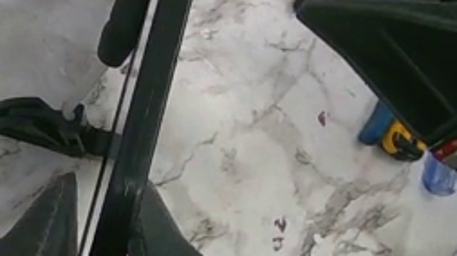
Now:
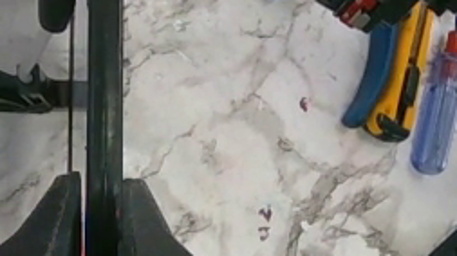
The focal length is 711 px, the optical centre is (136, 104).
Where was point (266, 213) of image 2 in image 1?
[281, 224]
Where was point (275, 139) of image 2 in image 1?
[293, 152]
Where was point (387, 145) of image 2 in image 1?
[401, 163]
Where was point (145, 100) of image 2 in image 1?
[170, 105]
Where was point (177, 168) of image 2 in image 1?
[198, 174]
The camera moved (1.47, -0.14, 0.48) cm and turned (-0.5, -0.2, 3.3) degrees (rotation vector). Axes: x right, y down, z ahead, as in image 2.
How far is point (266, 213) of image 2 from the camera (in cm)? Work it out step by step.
In image 1: (281, 224)
Lens distortion: small
Without the rotation = (281, 224) rotated by (0.5, 0.2, -3.3) degrees = (290, 209)
Parallax in x = 290 - 266 = 24 px
Pixels from centre = 290 - 136 = 154 px
Depth = (focal length * move right - pixels from centre * move ahead) / parallax = (711 * 1.47 - 154 * 0.48) / 24 = (1045.17 - 73.92) / 24 = 971.25 / 24 = 40.5 cm
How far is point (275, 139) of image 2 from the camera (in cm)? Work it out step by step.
In image 1: (293, 152)
Lens distortion: small
Without the rotation = (293, 152) rotated by (0.5, 0.2, -3.3) degrees = (298, 137)
Parallax in x = 298 - 275 = 23 px
Pixels from centre = 298 - 136 = 162 px
Depth = (focal length * move right - pixels from centre * move ahead) / parallax = (711 * 1.47 - 162 * 0.48) / 23 = (1045.17 - 77.76) / 23 = 967.41 / 23 = 42.1 cm
